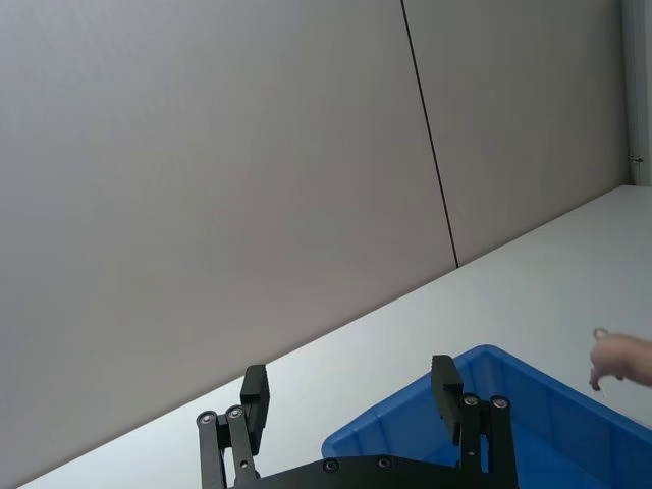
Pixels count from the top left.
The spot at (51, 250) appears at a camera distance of 448 mm.
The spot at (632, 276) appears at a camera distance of 510 mm.
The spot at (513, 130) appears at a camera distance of 668 mm.
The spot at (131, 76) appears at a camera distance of 452 mm.
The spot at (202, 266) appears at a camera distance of 515 mm.
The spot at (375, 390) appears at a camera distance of 453 mm.
